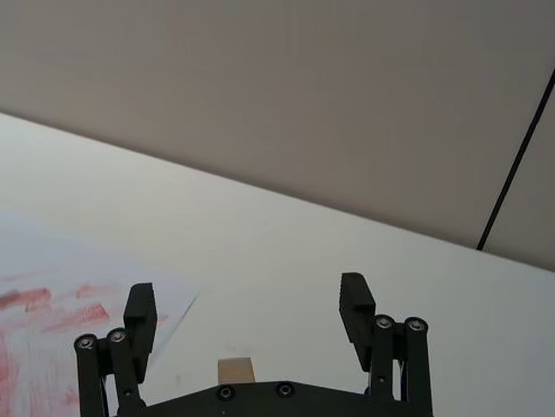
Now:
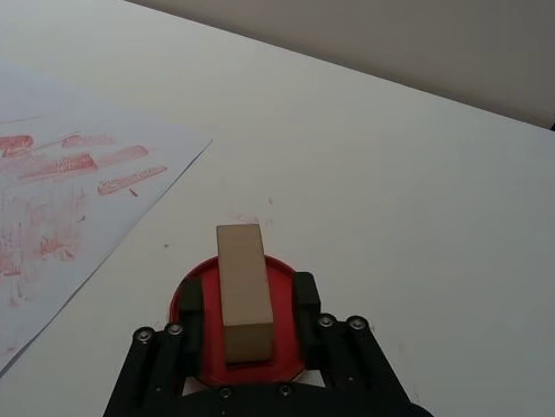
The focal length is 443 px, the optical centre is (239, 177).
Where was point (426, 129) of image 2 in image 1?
[381, 262]
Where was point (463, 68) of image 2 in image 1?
[407, 203]
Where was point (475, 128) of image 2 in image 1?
[421, 258]
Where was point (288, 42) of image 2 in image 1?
[261, 182]
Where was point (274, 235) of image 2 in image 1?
[264, 372]
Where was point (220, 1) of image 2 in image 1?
[202, 149]
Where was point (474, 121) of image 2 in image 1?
[420, 252]
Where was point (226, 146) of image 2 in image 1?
[217, 289]
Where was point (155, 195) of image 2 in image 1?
[161, 340]
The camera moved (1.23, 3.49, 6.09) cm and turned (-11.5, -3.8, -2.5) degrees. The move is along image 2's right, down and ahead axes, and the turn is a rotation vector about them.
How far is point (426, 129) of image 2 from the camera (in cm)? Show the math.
Match in image 1: (381, 262)
Lens distortion: small
Corrected for the turn = (381, 262) rotated by (11.5, 3.8, 2.5) degrees = (409, 180)
Parallax in y = 180 - 129 = 51 px
Pixels from centre = 180 - 177 = 3 px
Depth = (focal length · move down - pixels from centre · move ahead) / parallax = (443 · 3.49 - 3 · 6.09) / 51 = (1546.07 - 18.27) / 51 = 1527.8 / 51 = 30.0 cm
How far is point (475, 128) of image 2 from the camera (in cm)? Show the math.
Match in image 1: (421, 258)
Lens distortion: small
Corrected for the turn = (421, 258) rotated by (11.5, 3.8, 2.5) degrees = (451, 178)
Parallax in y = 178 - 128 = 50 px
Pixels from centre = 178 - 177 = 1 px
Depth = (focal length · move down - pixels from centre · move ahead) / parallax = (443 · 3.49 - 1 · 6.09) / 50 = (1546.07 - 6.09) / 50 = 1539.98 / 50 = 30.8 cm
